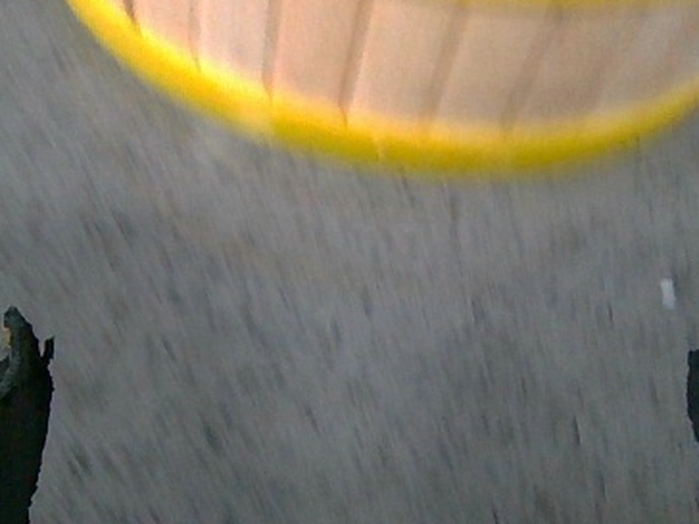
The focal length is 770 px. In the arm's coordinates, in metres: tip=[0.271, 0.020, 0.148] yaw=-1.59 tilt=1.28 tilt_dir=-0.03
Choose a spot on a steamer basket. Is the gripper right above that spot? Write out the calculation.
Steamer basket: at (335, 10)
Where the gripper would land: (322, 509)
Error right in the picture ≈ -0.002 m
Error up in the picture ≈ 0.076 m
Picture right, in the arm's axes = (cos(yaw), sin(yaw)) = (cos(-1.59), sin(-1.59)) = (-0.019, -1.000)
Picture up, in the arm's axes = (-sin(yaw), cos(yaw)) = (1.000, -0.019)
Move = error right * picture right + error up * picture up = -0.002 * (-0.019, -1.000) + 0.076 * (1.000, -0.019) = (0.076, 0.001) m
Goal = tip + move = (0.271, 0.020) + (0.076, 0.001) = (0.347, 0.021) m
Length of the move = sqrt(0.076^2 + 0.001^2) = 0.076 m
Lined up (within 0.02 m)? 0.076 >= 0.02, so no
